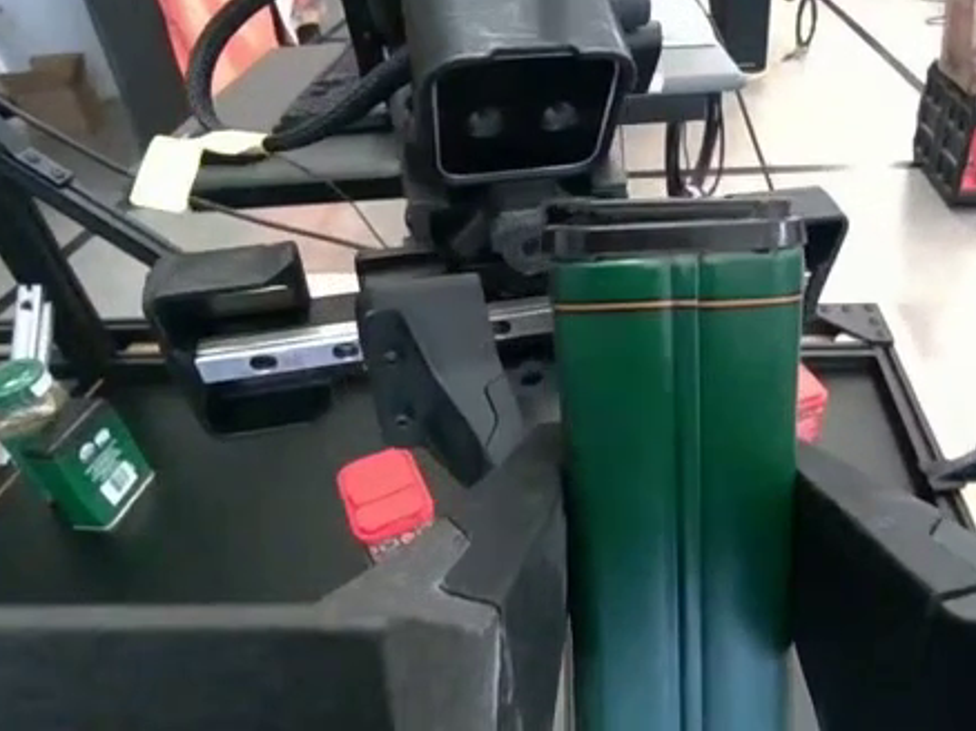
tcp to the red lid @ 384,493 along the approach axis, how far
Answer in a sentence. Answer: For the fingertips to be even with the red lid @ 384,493, the arm must advance 11.2 inches.
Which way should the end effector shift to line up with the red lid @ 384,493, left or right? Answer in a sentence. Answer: With the gripper as reference, the red lid @ 384,493 sits to the left.
